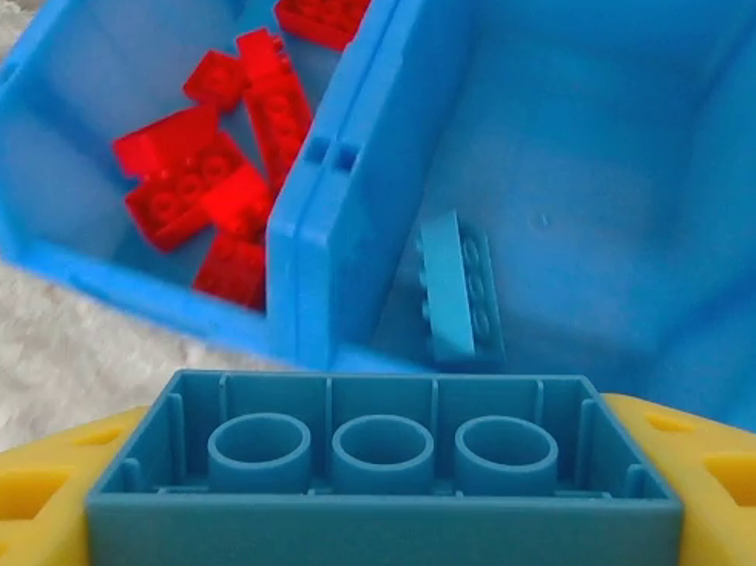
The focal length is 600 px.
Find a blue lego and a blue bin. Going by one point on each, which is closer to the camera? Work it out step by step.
Blue lego: pixel (250, 474), depth ≈ 7.4 cm
Blue bin: pixel (582, 67), depth ≈ 33.9 cm
Compare the depths: 7.4 < 33.9
Closer to the camera: blue lego
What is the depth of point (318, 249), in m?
0.198
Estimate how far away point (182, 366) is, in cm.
29.9
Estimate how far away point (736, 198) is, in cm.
22.5
